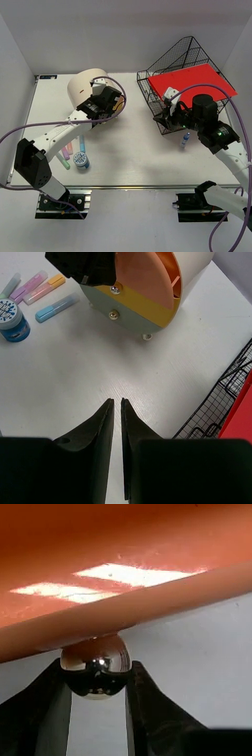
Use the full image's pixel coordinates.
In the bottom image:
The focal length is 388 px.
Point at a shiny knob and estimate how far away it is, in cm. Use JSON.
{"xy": [96, 665], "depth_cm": 11.8}
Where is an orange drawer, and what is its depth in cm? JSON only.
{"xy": [52, 596], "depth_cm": 14.1}
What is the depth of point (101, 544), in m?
0.141
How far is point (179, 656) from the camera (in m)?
0.342
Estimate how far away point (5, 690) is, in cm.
32.8
